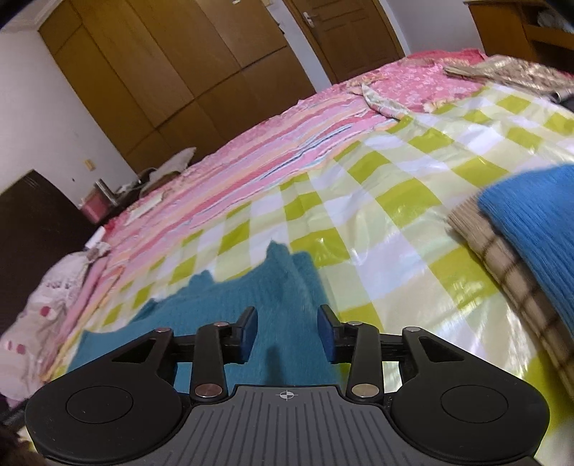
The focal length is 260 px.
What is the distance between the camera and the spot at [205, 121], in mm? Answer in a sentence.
I'd estimate 1895 mm.

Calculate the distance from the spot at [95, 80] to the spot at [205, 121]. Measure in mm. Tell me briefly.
Close to 1117 mm.

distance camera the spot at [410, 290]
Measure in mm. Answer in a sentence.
Its depth is about 193 mm.

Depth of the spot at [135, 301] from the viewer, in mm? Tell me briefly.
444 mm, roughly.

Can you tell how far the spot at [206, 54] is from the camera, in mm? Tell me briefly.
Maybe 1565 mm.

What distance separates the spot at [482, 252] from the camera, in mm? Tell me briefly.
Somewhere near 157 mm.

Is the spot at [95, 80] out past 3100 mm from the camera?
no

